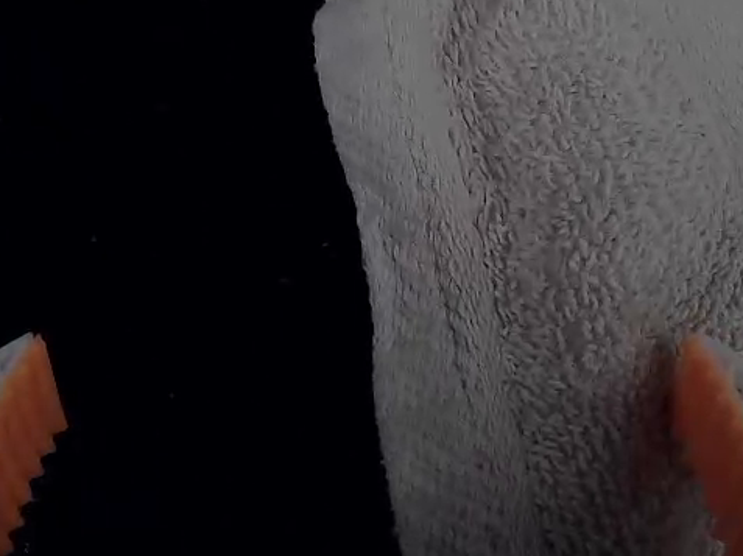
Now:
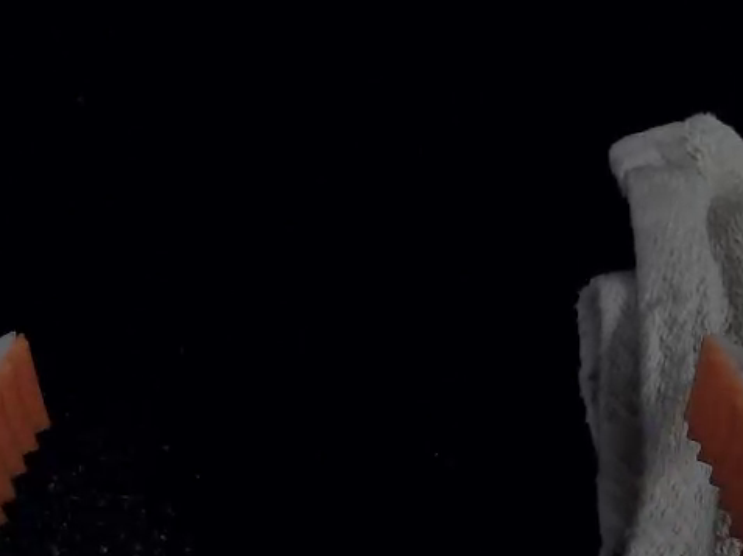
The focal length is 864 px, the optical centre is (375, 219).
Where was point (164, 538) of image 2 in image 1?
out of view
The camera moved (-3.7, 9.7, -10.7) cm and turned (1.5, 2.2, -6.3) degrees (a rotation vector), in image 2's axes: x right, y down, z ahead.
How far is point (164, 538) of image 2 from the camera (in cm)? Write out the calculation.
In image 1: out of view, so can't triangulate
Depth by eye ~ 16.6 cm
